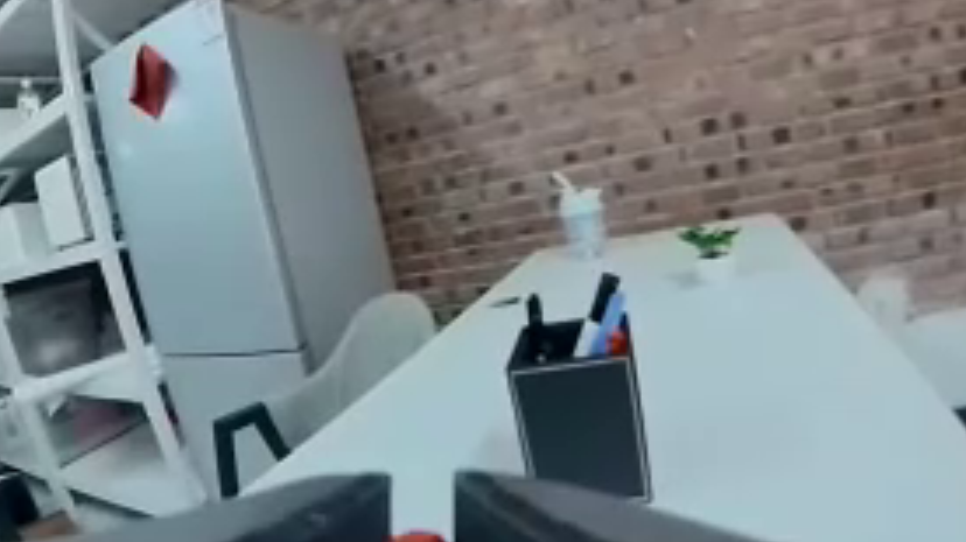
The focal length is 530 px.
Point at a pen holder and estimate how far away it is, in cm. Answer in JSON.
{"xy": [582, 431], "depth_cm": 34.3}
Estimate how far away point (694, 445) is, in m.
0.393
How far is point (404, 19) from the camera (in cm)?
159.9
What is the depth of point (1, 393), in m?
1.896
